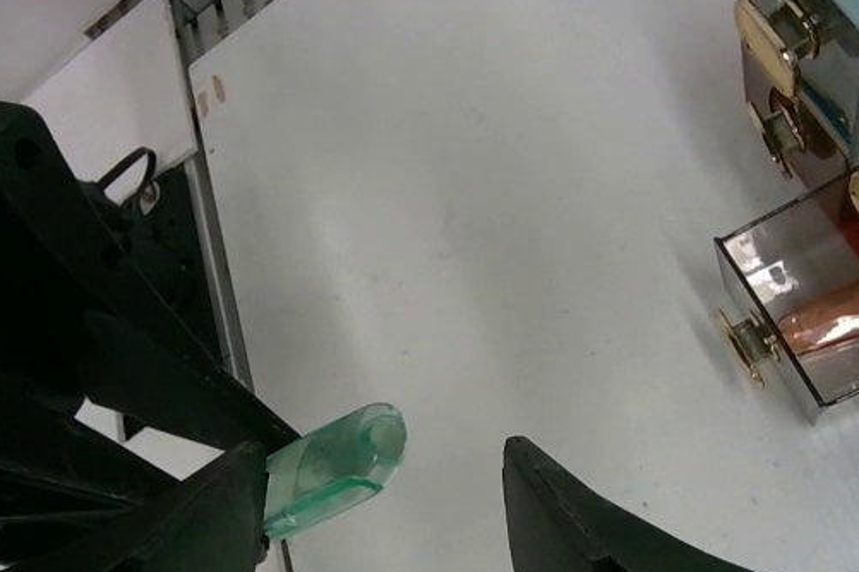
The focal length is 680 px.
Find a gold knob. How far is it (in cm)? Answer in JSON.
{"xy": [753, 343], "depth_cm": 28.5}
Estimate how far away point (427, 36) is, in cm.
46.1
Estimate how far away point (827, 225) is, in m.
0.314
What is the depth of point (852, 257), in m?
0.307
